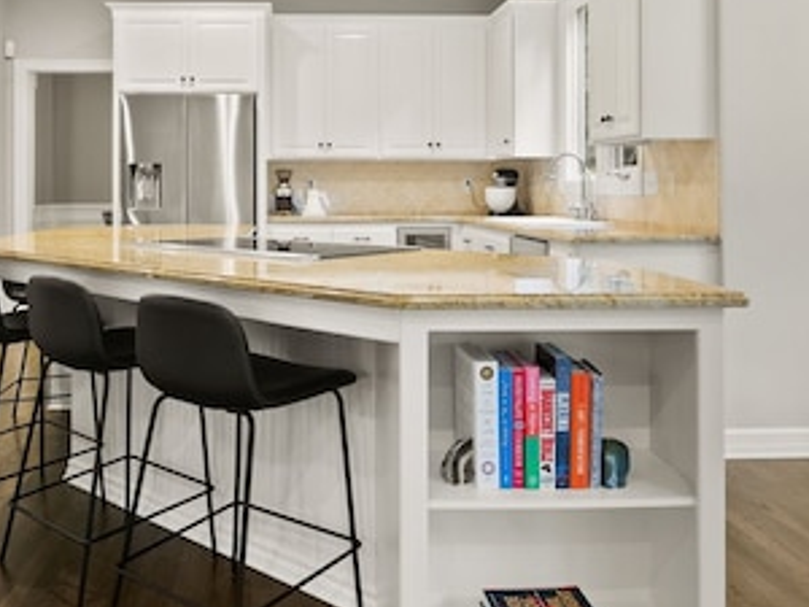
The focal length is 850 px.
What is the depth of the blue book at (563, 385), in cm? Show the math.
Opposite edges: (557, 346), (557, 487)
True span ≈ 31.2 cm
Apparent span = 487 - 346 = 141 px
Distance = focal length × true span / apparent span = 850 × 31.2 / 141 = 188.1 cm
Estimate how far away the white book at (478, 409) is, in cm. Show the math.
Opposite edges: (481, 348), (481, 489)
True span ≈ 31.4 cm
Apparent span = 489 - 348 = 141 px
Distance = focal length × true span / apparent span = 850 × 31.4 / 141 = 189.3 cm
